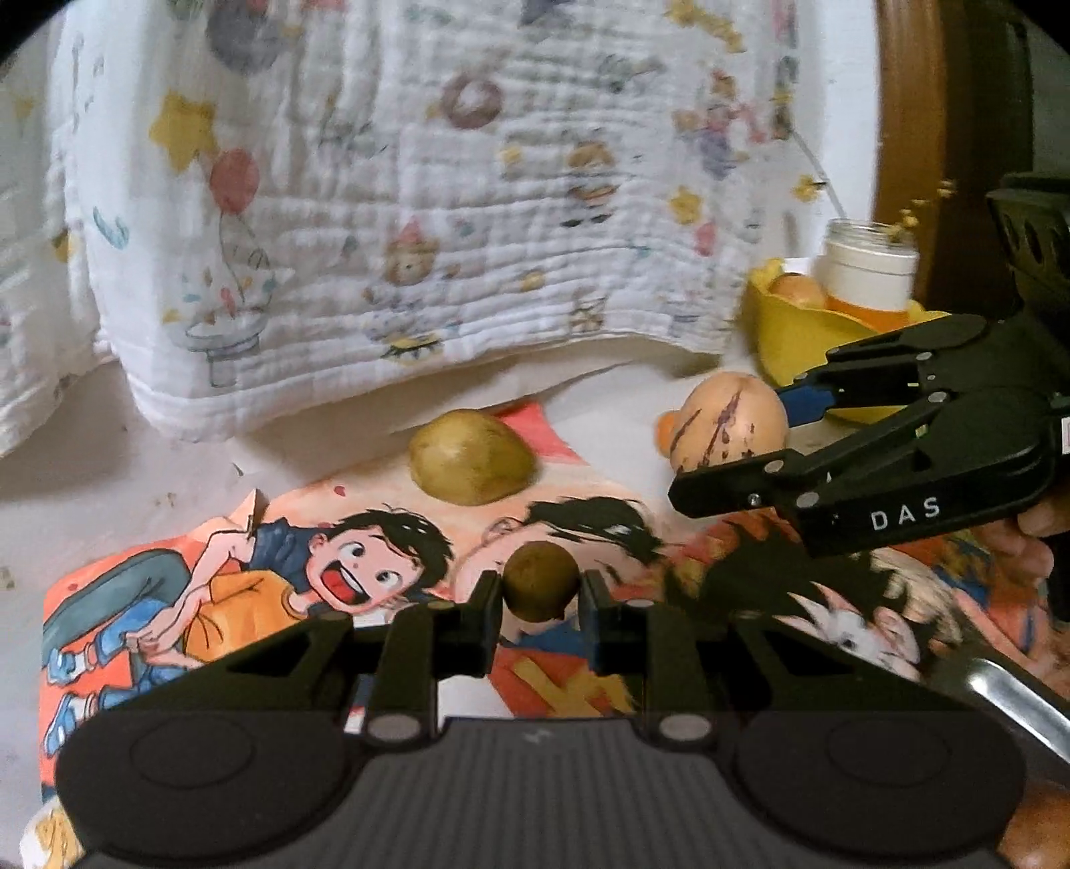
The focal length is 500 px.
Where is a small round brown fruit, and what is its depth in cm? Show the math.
Location: (540, 580)
Endpoints: (539, 542), (543, 622)
Size in the image = √((543 − 539)² + (622 − 542)²) = 80 px
Real size ≈ 2.7 cm
Distance from the camera = focal length × real size ÷ size in the image = 500 × 2.7 ÷ 80 = 16.9 cm
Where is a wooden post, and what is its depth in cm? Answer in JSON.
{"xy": [903, 134], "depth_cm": 31.9}
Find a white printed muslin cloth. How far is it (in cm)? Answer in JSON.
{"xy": [415, 221], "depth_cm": 21.8}
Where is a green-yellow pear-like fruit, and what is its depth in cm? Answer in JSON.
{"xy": [472, 456], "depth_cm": 26.6}
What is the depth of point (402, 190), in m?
0.21
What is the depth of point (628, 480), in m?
0.31
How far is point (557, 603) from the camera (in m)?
0.15
